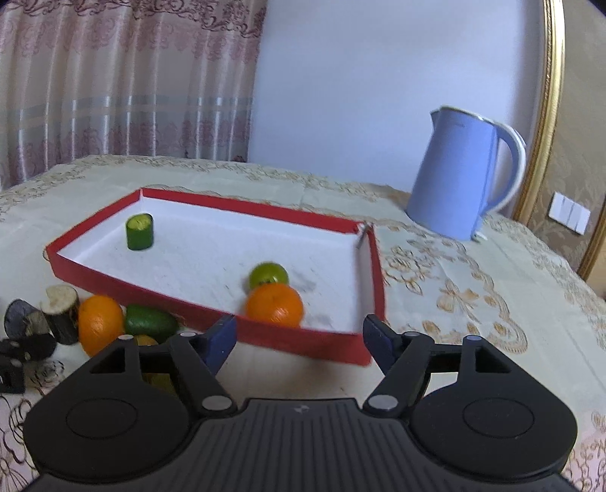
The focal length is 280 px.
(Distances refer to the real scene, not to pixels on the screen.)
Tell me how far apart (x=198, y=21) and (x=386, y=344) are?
1267 mm

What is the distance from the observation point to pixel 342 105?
104.0 cm

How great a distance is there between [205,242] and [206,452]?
290 millimetres

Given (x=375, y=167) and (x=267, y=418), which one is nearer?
(x=267, y=418)

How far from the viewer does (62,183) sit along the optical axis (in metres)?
0.432

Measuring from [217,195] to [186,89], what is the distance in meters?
0.802

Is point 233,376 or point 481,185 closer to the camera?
point 233,376

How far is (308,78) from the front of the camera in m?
1.054

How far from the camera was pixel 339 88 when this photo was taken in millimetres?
1016

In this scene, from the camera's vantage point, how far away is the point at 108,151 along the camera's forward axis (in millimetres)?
783

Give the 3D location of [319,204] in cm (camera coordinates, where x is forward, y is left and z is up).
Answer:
(47.8, -3.1, 8.2)

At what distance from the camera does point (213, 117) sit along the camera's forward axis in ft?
3.779

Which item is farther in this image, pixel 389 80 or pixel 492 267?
pixel 389 80

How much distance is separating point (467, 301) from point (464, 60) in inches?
37.76

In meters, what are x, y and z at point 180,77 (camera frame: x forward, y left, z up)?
(0.875, 0.471, 0.685)

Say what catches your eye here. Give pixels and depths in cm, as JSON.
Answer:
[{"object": "blue kettle", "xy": [461, 181], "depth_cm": 41.9}, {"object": "small orange", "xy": [274, 304], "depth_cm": 19.1}, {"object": "green fruit", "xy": [267, 275], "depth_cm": 22.9}, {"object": "red tray", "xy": [295, 336], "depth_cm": 18.2}]

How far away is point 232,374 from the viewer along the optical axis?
0.173 m

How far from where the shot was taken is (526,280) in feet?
1.173
